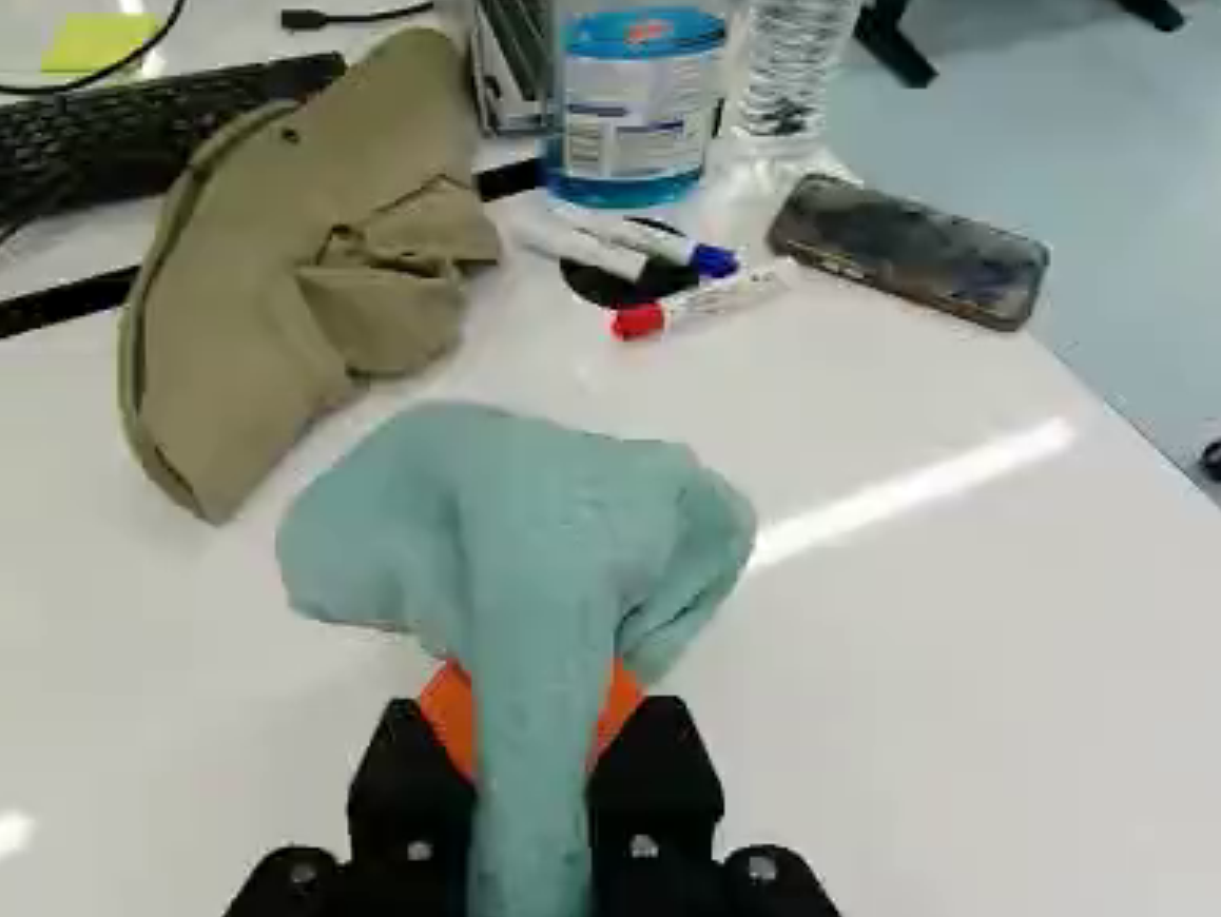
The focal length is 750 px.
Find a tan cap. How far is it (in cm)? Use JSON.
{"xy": [295, 283], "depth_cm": 41.3}
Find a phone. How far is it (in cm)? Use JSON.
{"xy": [909, 251], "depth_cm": 46.9}
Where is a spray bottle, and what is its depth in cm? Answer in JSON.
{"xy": [631, 58], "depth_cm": 42.7}
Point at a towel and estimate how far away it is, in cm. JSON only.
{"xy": [526, 535], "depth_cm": 13.3}
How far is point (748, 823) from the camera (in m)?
0.307
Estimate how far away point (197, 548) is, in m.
0.376
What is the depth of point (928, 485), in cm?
39.3
